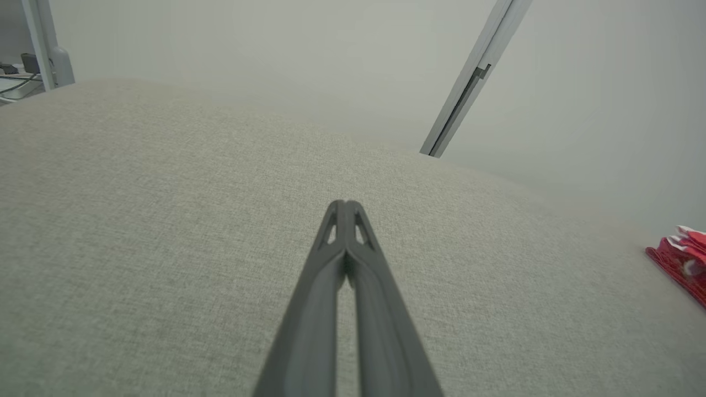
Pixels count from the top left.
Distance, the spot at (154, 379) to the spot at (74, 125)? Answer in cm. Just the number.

26.5

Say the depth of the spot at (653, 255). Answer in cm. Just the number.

38.8

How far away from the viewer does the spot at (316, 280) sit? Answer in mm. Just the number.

68

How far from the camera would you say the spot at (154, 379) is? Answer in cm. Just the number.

12.3

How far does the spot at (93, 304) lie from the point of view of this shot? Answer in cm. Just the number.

13.8

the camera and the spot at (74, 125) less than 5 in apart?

no

